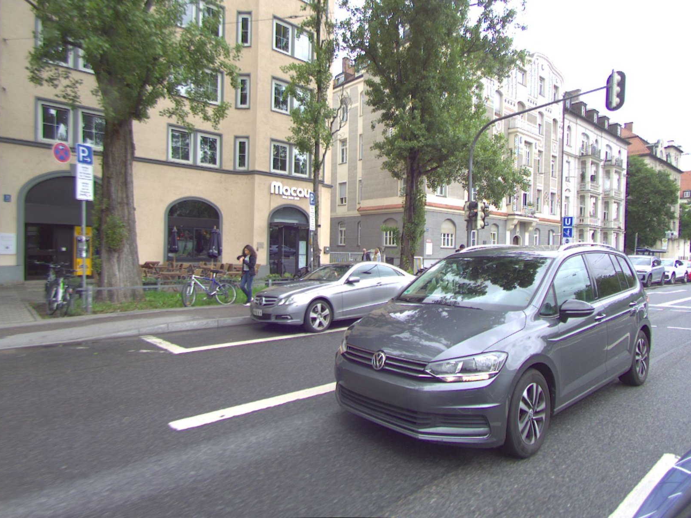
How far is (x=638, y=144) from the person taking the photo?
221 ft

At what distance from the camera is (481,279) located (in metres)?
5.39

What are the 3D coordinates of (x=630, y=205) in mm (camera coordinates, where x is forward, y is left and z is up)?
(60625, -40134, 7241)

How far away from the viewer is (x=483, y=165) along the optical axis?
14.3 m

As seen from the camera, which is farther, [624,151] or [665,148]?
[665,148]

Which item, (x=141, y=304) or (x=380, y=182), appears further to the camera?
(x=380, y=182)

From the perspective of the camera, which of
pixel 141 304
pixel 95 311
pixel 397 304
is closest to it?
pixel 397 304

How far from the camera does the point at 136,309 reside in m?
10.0

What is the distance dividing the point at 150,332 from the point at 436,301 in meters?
6.25

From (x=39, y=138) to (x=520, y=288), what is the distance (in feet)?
59.9

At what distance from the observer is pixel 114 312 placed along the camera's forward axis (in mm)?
9661

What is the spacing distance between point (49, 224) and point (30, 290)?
11.9 ft

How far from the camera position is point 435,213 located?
31658 mm

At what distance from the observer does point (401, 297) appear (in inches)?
182

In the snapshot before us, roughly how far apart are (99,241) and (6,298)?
12.4 feet

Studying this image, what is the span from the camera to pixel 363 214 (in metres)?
36.0

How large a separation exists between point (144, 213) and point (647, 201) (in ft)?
209

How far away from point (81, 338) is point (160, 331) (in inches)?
51.3

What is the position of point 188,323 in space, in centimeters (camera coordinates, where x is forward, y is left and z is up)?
(870, 319, -126)

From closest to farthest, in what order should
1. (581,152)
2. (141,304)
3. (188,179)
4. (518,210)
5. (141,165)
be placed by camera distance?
(141,304)
(141,165)
(188,179)
(518,210)
(581,152)

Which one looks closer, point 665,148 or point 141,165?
point 141,165

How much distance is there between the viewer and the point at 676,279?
26308 millimetres

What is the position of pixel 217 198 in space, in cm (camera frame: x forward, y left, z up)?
(2069, 622, 282)
